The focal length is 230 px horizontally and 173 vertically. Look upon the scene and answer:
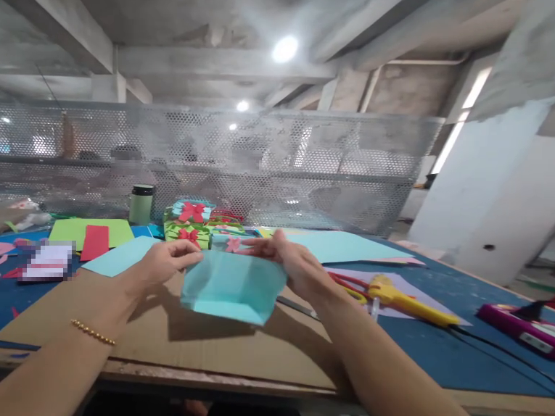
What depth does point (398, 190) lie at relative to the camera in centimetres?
96.2

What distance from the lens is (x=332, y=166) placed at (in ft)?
2.802

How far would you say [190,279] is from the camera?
1.036 feet

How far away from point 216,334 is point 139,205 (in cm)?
52.2

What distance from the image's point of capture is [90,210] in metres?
0.669

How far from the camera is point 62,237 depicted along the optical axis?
0.425m

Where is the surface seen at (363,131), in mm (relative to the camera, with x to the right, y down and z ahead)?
(228, -298, 823)

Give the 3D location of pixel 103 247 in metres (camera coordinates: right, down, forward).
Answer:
(-0.405, 0.130, 0.441)

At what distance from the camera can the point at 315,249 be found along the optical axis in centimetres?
73.1

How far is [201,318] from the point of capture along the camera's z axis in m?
0.321

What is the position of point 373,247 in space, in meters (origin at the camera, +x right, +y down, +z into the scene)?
(0.253, 0.153, 0.808)

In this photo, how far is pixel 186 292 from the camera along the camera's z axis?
11.94 inches

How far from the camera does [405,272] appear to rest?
0.700 metres

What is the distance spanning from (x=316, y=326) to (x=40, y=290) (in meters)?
0.456

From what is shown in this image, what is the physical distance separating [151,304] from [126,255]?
19.5cm
